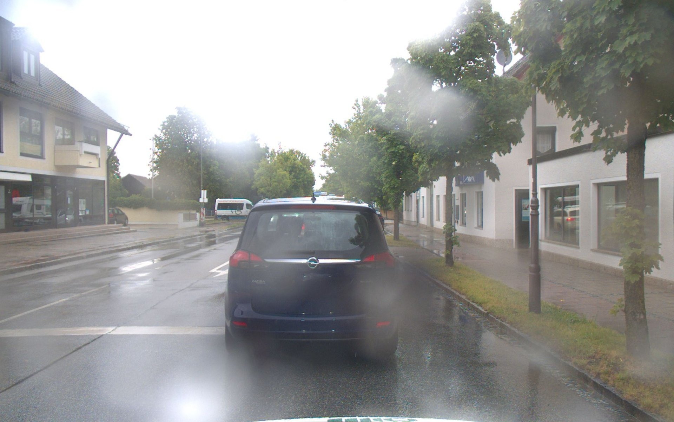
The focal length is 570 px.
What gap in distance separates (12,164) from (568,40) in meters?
26.7

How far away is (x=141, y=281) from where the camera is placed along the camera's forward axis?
12481 millimetres

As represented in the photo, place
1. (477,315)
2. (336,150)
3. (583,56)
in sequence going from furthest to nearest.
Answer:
(336,150) → (477,315) → (583,56)

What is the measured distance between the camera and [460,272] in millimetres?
13393

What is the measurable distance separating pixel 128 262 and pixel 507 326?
1294 centimetres

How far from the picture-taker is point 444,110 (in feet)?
42.5

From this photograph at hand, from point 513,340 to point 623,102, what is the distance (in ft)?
9.87

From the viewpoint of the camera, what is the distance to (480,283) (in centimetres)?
1134

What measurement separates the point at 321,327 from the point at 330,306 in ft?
0.67

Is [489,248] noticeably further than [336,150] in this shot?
No

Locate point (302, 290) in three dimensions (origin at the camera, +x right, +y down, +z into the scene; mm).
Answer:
(-366, 725, 5193)

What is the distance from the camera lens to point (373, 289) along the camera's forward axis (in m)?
5.33

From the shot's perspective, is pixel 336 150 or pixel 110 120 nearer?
pixel 110 120

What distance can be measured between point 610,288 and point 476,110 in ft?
18.0

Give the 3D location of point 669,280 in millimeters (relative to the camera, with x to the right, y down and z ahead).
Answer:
(6126, 1302, 10609)

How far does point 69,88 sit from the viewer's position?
3664 cm

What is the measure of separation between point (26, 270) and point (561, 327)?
13899 millimetres

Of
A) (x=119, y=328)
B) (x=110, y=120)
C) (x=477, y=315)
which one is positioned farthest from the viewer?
(x=110, y=120)

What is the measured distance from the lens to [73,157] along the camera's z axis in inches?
1160

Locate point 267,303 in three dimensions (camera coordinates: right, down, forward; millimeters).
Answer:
(-702, 848, 5284)

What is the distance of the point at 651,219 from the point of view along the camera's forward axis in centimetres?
516

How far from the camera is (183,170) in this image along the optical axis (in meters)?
52.6

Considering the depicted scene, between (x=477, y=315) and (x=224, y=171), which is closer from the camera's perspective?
(x=477, y=315)
